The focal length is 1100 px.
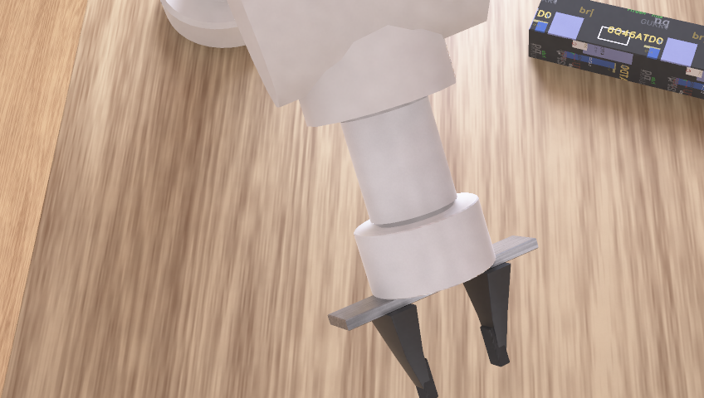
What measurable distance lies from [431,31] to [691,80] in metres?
0.436

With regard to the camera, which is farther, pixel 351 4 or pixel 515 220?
pixel 515 220

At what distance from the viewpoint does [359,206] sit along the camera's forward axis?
90.8cm

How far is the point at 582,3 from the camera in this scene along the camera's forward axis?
0.935m

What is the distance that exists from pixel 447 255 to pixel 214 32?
506 mm

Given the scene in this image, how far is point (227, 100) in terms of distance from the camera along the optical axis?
98.1 centimetres

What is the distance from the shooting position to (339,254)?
0.888 metres

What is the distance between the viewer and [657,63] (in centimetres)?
90.1

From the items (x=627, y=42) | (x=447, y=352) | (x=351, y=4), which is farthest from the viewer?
(x=627, y=42)

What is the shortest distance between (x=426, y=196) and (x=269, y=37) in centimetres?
11.5

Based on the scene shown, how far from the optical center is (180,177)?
0.947 m

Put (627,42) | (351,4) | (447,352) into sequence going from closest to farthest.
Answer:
(351,4) → (447,352) → (627,42)

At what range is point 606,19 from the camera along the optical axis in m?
0.924

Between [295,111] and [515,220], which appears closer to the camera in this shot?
[515,220]

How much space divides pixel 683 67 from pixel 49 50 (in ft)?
5.280

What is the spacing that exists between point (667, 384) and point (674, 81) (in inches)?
10.26

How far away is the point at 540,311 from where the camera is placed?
0.841 metres

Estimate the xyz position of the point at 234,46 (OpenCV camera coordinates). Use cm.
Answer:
(-10.7, -14.0, 100.5)

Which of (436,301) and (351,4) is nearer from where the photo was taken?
(351,4)

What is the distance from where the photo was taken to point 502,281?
583mm

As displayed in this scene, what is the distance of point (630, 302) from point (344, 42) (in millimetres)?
411

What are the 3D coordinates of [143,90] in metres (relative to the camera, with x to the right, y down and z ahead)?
(-0.189, -0.098, 1.000)

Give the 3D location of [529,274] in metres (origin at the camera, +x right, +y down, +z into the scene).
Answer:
(0.138, 0.059, 0.857)
